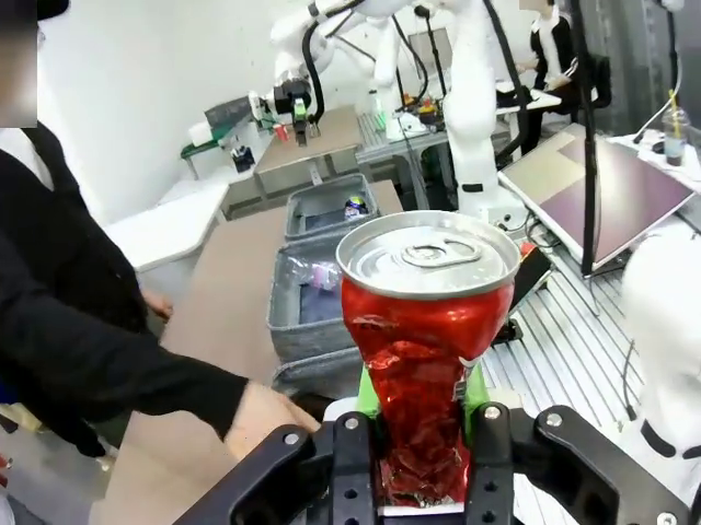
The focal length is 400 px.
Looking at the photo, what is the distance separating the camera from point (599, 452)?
0.249ft

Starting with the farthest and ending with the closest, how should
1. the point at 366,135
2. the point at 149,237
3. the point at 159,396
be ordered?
the point at 366,135
the point at 149,237
the point at 159,396

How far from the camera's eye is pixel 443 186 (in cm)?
243.5

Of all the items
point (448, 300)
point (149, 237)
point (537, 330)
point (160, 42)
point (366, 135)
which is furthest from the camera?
point (160, 42)

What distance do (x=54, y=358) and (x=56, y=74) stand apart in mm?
2270

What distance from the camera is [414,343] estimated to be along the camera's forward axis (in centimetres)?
9.6

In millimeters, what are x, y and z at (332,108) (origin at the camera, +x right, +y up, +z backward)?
(-116, 1034, -2432)

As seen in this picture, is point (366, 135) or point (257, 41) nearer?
point (366, 135)

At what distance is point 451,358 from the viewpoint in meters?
0.097

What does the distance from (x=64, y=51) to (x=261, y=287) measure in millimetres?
2198

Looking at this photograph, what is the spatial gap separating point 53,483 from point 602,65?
4.146 meters

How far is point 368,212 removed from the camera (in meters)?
0.889

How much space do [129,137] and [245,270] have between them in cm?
207.5

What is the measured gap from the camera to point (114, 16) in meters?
2.102

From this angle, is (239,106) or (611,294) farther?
(239,106)

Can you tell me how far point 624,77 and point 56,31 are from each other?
4.181 metres

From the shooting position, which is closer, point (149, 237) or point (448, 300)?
point (448, 300)

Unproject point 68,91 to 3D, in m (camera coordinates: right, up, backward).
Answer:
(-1.660, 1.044, -1.750)

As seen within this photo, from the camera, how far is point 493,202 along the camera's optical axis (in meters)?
0.973

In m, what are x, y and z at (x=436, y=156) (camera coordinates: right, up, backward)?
(0.549, 0.712, -2.430)

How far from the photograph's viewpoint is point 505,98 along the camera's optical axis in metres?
1.884

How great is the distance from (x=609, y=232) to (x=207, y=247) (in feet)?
3.393

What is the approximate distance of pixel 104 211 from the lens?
197.3 cm
